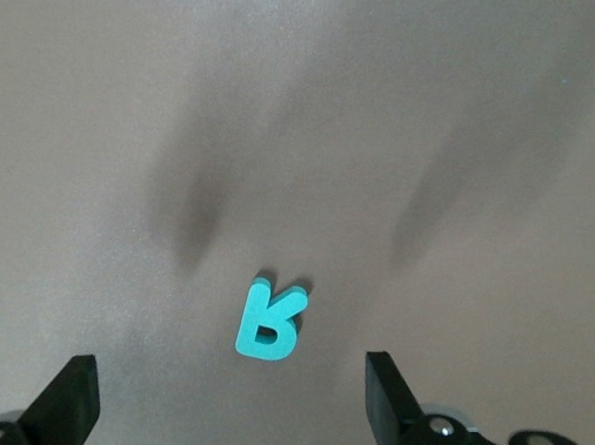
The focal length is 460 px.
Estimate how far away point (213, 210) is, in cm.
19.5
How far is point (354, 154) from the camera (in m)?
0.190
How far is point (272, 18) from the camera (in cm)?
18.0
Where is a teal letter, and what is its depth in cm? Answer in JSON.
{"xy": [263, 312], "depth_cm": 19.7}
